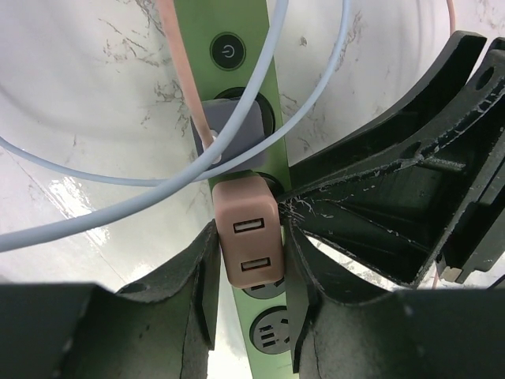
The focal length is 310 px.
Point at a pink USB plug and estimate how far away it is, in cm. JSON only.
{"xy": [251, 237], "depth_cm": 12.8}
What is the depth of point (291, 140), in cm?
20.7
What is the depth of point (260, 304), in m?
0.193
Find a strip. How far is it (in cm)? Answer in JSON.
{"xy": [245, 31], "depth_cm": 15.0}
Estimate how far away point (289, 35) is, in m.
0.189
